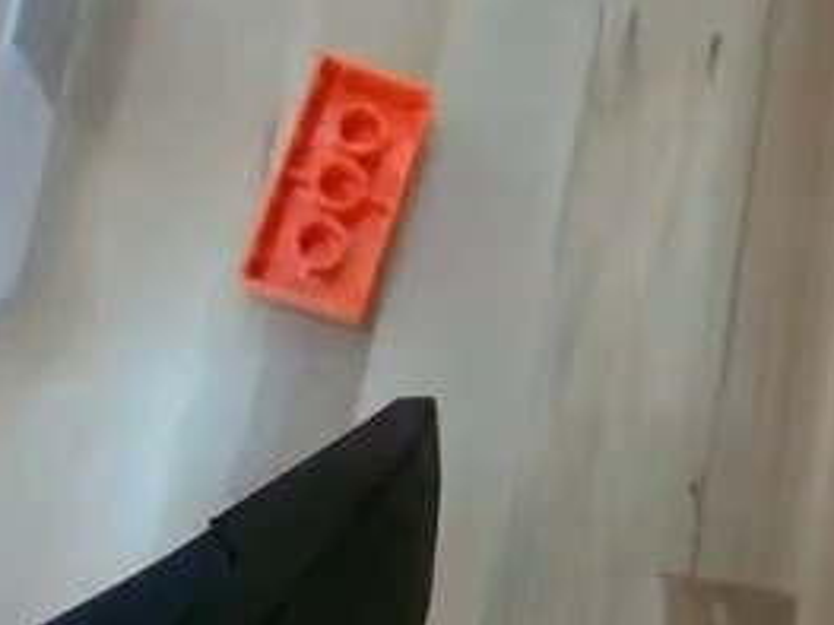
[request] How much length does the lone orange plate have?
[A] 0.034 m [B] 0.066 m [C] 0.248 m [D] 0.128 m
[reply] B
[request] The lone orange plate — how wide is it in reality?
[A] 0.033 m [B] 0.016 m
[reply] A
